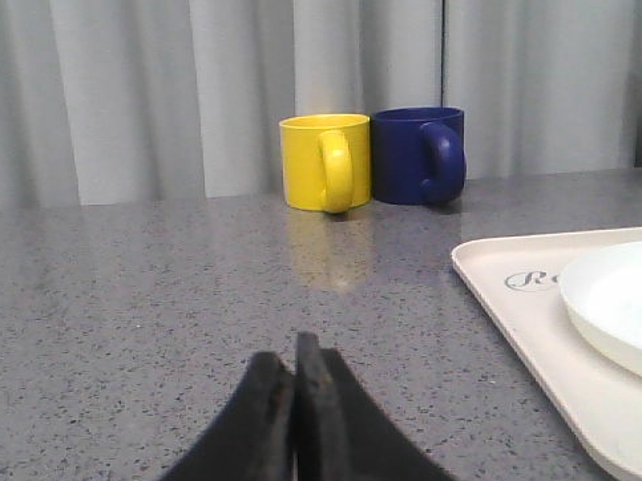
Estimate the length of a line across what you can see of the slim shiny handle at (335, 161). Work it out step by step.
Actual span ~ 7.4 cm
Endpoints: (334, 130), (338, 211)
Apparent span = sqrt((338 - 334)**2 + (211 - 130)**2) = 81 px
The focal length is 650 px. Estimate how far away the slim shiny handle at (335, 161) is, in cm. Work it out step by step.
Depth = focal length * actual span / apparent span = 650 * 7.4 / 81 = 59.4 cm
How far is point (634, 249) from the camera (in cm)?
41.3
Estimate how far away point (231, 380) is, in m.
0.330
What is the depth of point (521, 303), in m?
0.390
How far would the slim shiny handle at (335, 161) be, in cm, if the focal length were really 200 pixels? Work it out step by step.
Depth = focal length * actual span / apparent span = 200 * 7.4 / 81 = 18.3 cm
